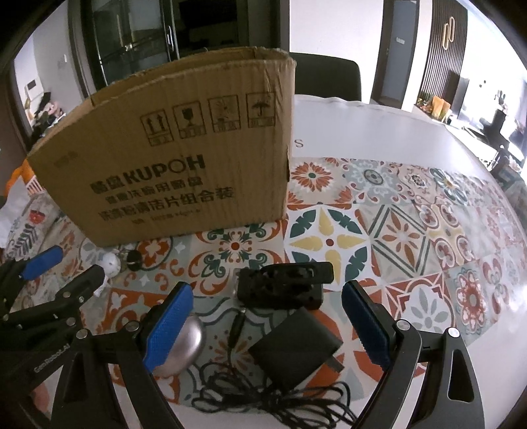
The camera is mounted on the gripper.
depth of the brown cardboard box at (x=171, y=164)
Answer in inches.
Approx. 5 inches
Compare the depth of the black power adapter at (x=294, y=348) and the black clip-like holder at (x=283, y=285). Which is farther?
The black clip-like holder
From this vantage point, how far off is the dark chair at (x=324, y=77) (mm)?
Approx. 527 millimetres
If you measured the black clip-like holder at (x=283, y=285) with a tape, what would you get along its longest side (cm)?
Approx. 6 centimetres
